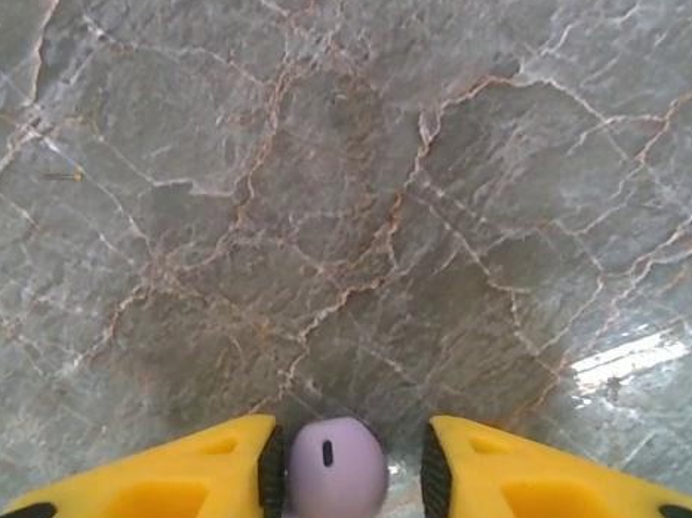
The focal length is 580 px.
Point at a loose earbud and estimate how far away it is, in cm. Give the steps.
Pixel: (335, 471)
Edges: (287, 477), (387, 474)
Apparent size = √((387 - 287)² + (477 - 474)²) = 100 px
True size ≈ 1.5 cm
Distance = focal length · true size / apparent size = 580 · 1.5 / 100 = 8.7 cm
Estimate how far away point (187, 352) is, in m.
0.094
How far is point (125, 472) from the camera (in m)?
0.071
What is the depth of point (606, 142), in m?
0.080
